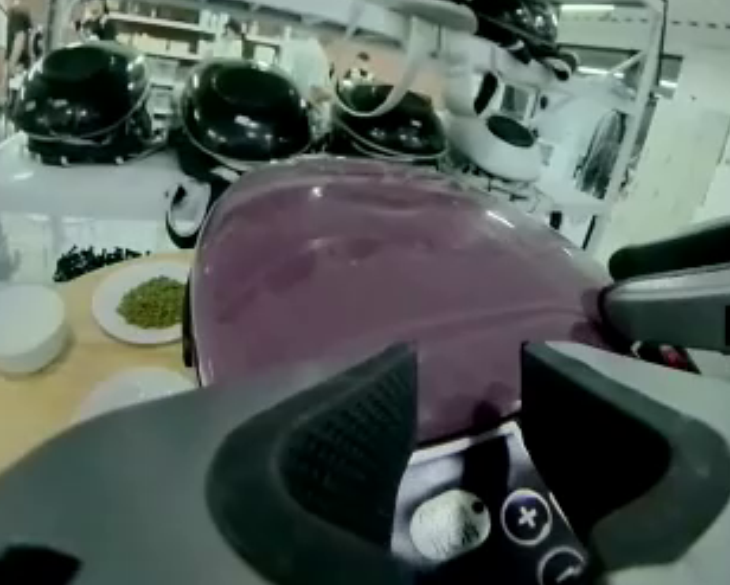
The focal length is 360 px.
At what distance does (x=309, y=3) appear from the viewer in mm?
511

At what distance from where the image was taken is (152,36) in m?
3.820

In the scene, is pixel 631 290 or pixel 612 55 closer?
pixel 631 290

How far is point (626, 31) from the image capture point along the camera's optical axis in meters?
2.919

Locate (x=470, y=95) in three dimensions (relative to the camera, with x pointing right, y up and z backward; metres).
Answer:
(0.215, 0.416, -0.662)

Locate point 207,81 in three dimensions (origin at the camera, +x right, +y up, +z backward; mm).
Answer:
(-377, 433, -704)

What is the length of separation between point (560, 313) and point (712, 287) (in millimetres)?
62

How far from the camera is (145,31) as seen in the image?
3.749m

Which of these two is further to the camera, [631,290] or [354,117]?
[354,117]

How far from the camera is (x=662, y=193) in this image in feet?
9.434

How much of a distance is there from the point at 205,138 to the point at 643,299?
2.634ft

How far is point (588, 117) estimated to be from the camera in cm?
382.7

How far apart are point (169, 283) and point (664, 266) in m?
0.533

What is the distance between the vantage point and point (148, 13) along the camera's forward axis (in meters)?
3.697

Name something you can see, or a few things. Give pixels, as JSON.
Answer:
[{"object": "dark control panel", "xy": [498, 526]}]

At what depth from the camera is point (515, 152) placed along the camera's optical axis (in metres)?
0.922

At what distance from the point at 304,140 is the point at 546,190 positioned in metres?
0.821
